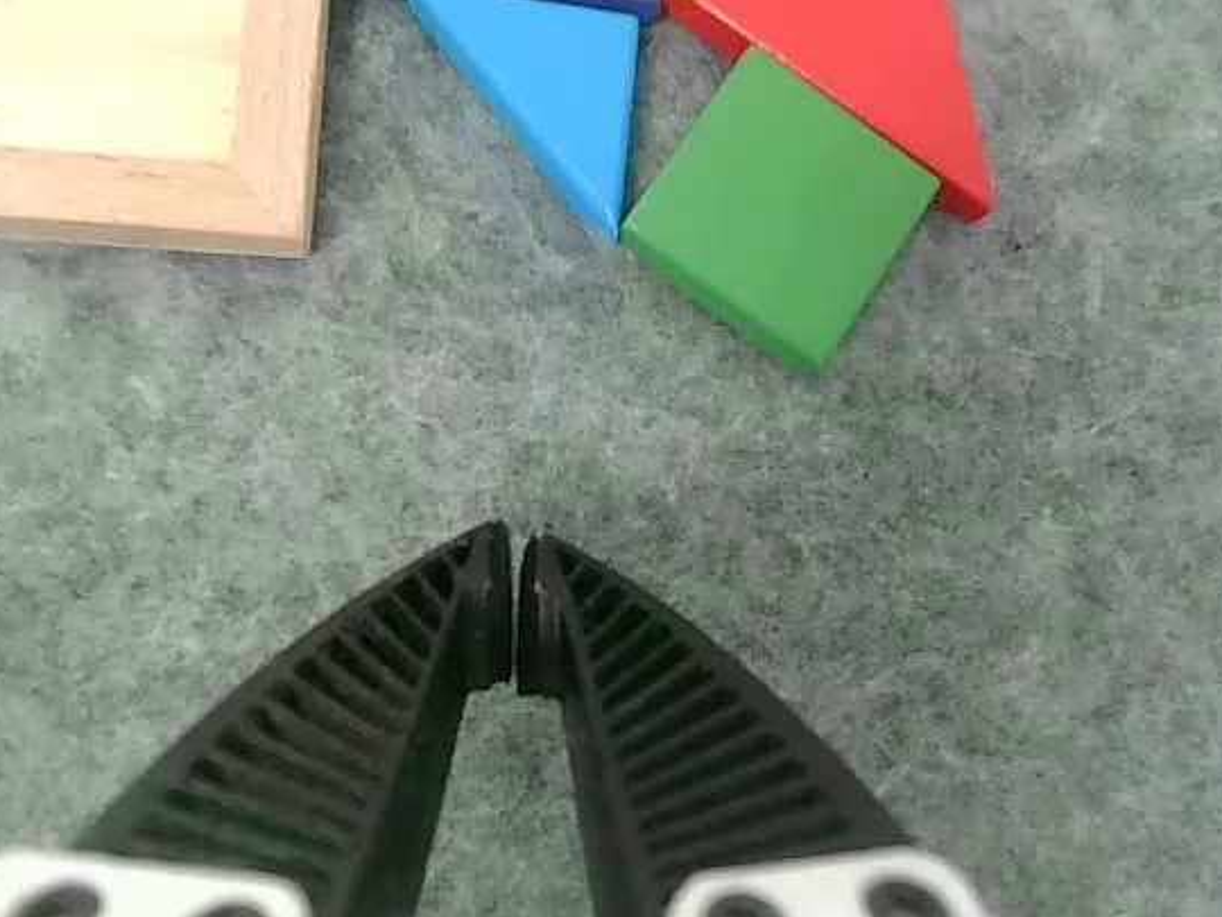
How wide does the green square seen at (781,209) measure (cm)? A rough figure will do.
3 cm
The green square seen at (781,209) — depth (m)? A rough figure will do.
0.14 m
